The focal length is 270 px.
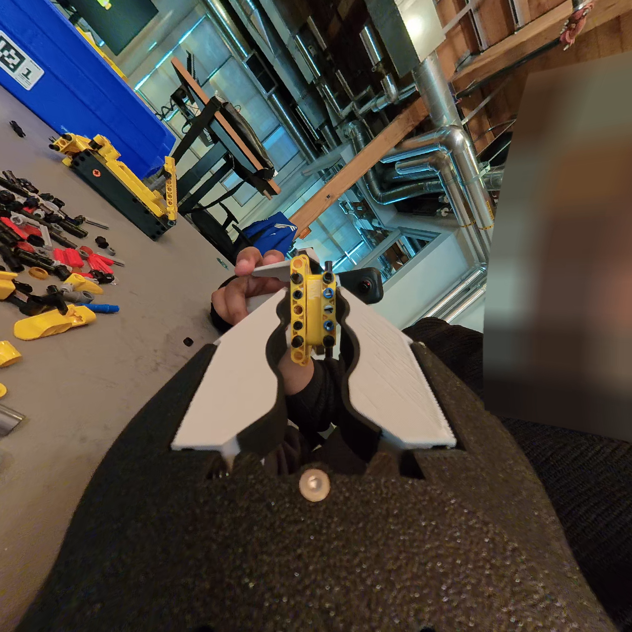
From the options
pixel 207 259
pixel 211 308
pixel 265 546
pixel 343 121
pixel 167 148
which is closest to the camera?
pixel 265 546

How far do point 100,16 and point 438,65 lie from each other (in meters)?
5.020

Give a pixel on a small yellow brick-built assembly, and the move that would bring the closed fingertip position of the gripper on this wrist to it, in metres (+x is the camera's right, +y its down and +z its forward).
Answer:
(312, 318), offset (-0.002, 0.016, -0.013)

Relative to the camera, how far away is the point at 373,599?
0.128 feet

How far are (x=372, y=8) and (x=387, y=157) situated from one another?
3.966 ft

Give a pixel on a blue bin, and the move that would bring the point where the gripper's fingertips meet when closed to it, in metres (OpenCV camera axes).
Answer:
(85, 85), offset (-0.276, -0.261, 0.165)

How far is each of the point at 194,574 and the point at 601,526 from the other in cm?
33.1

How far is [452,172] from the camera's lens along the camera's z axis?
2.532m

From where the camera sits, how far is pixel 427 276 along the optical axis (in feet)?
10.518

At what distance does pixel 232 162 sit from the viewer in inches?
88.26

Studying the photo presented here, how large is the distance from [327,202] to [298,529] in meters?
3.035

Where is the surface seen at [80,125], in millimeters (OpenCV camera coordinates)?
(-298, -241, 336)

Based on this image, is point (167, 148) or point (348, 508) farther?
point (167, 148)

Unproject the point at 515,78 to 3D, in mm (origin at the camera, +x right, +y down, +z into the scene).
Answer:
(1818, -2169, 2418)

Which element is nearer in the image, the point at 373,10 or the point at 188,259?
the point at 188,259

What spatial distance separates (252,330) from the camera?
100 millimetres

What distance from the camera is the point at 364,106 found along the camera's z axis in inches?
131.85

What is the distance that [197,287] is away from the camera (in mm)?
342

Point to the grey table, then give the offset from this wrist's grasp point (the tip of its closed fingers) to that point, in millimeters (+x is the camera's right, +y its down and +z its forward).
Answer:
(137,359), offset (-114, 42, 16)

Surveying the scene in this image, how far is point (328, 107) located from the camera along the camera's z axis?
4.085 meters
